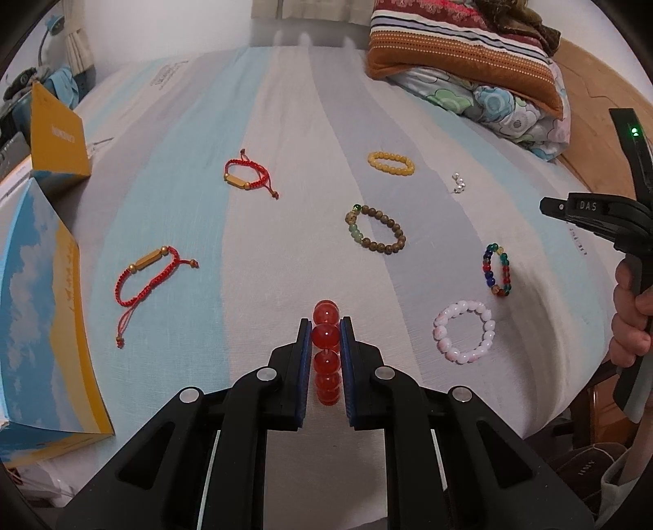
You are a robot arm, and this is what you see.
Which lies at a shorter distance from the camera: the surface at 350,166 or the surface at 280,193? Answer: The surface at 280,193.
Which lies at a shorter distance from the camera: the surface at 329,480 or the surface at 416,401? Answer: The surface at 416,401.
Which lies at a shorter distance from the camera: the surface at 336,270 or the surface at 357,422? Answer: The surface at 357,422.
how far away is the surface at 117,299 from the camera in this shot Answer: 18.5 cm.
What is the direct line distance between the surface at 357,422 and the surface at 280,193? Answer: 26.4 cm.
What is the Euclidean distance between the surface at 350,166 and the surface at 336,270? Answer: 17.6 cm.
